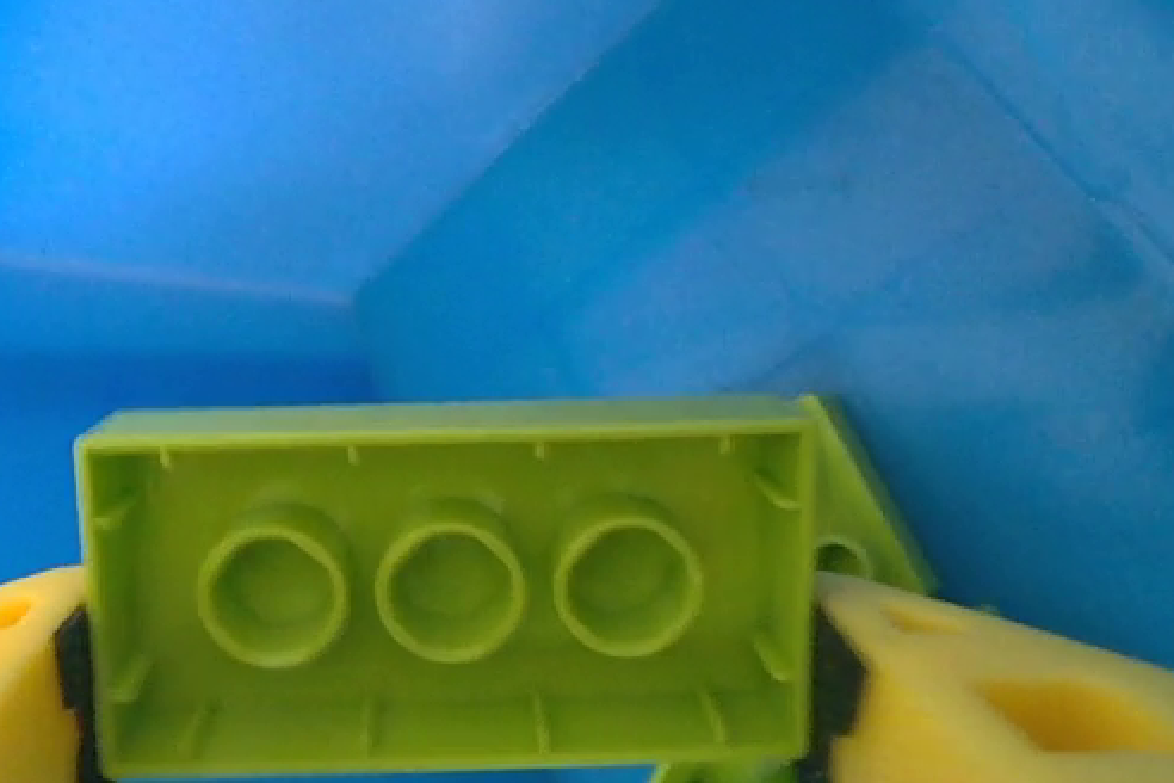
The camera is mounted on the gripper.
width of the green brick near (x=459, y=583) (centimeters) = 3
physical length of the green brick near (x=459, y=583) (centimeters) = 6
